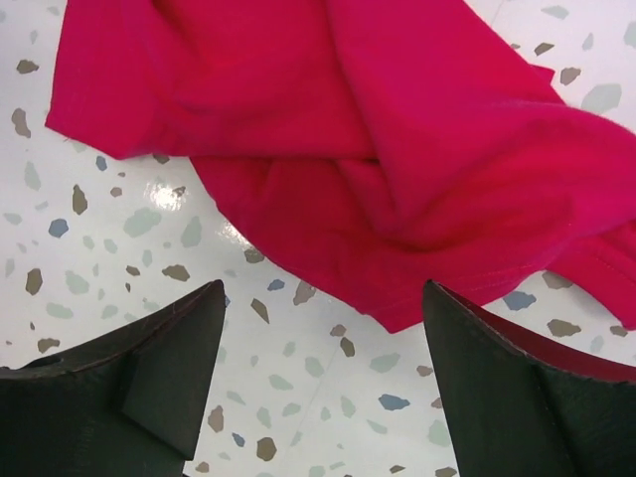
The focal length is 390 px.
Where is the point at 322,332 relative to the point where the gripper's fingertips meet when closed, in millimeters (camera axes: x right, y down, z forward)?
(-1, 39, 104)

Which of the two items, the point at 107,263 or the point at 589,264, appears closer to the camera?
the point at 589,264

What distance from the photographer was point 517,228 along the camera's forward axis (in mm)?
180

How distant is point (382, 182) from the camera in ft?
0.64

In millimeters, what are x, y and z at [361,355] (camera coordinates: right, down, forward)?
(23, 72, 253)

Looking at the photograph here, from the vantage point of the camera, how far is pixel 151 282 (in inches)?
10.37

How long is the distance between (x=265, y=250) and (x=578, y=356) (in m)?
0.19

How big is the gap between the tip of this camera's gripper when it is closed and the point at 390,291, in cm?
7.9

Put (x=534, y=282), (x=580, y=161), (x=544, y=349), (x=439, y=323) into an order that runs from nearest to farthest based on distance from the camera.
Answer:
(x=544, y=349)
(x=439, y=323)
(x=580, y=161)
(x=534, y=282)

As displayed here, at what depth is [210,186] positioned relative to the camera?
9.42 inches

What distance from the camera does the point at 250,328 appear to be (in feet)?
0.85

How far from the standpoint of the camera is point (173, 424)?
0.333 ft

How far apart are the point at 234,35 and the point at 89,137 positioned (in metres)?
0.12

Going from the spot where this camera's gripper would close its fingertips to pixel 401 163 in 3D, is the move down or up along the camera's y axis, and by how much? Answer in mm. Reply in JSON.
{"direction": "up", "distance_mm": 55}

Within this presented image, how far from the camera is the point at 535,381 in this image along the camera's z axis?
0.07m

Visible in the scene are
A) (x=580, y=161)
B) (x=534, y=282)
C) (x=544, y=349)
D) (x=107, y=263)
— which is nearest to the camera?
(x=544, y=349)

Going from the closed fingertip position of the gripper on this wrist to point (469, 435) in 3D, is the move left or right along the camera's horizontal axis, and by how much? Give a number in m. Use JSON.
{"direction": "right", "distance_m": 0.040}

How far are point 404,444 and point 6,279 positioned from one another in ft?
0.99

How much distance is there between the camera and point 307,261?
0.24m

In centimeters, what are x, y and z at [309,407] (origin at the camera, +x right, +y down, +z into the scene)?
(-1.1, 11.1, 26.4)

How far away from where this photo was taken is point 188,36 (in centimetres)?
21.1

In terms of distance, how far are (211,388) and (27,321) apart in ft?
0.47

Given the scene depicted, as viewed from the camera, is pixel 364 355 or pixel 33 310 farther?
pixel 33 310

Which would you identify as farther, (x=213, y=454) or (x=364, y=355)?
(x=213, y=454)

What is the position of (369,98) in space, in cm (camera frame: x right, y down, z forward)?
(2.0, -6.6, 17.8)

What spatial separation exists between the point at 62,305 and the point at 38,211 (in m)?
0.07

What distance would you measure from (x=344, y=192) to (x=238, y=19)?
0.355 feet
